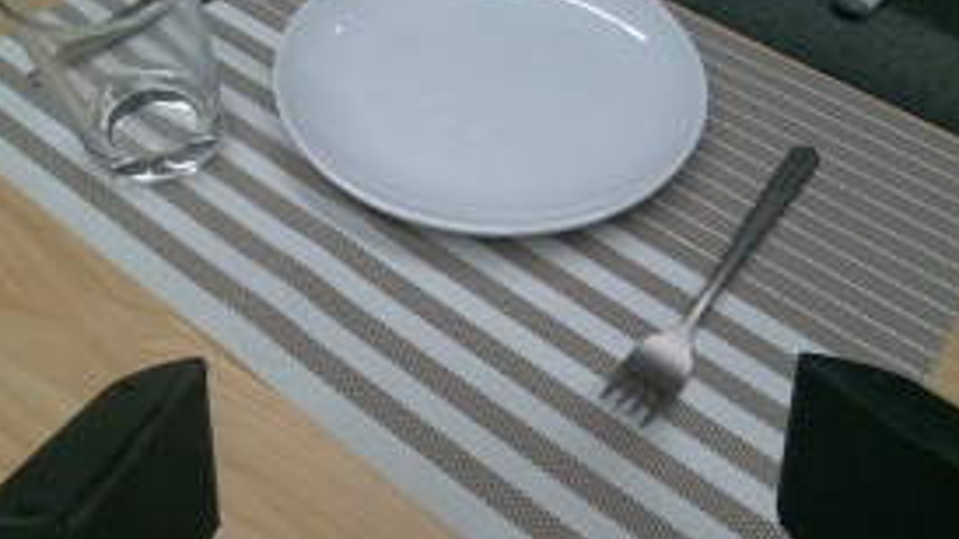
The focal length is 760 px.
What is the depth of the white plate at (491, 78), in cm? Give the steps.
True size ≈ 19.9 cm
Edges: (274, 87), (705, 87)
Size in pixels = 705 − 274 = 431 px
Depth = focal length × true size / size in pixels = 760 × 19.9 / 431 = 35.1 cm
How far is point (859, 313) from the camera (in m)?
0.31
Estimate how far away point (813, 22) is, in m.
1.45
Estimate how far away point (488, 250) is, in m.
0.32
